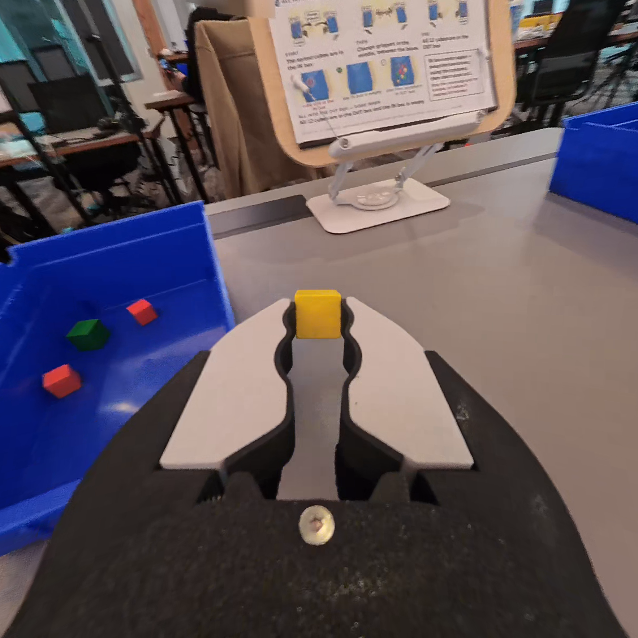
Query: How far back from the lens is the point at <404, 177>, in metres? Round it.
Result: 0.54 m
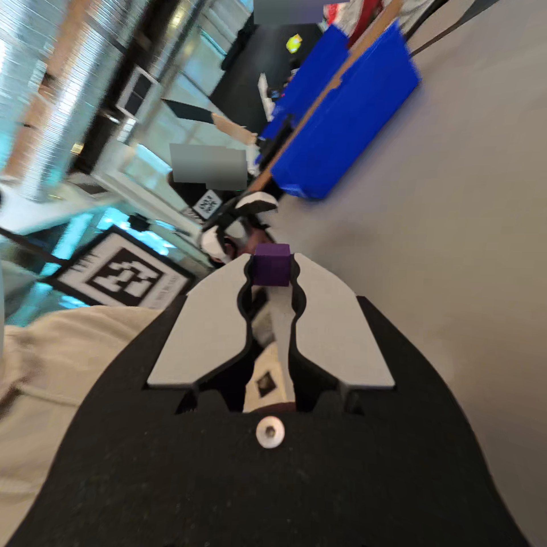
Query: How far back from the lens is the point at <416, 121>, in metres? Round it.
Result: 0.34 m
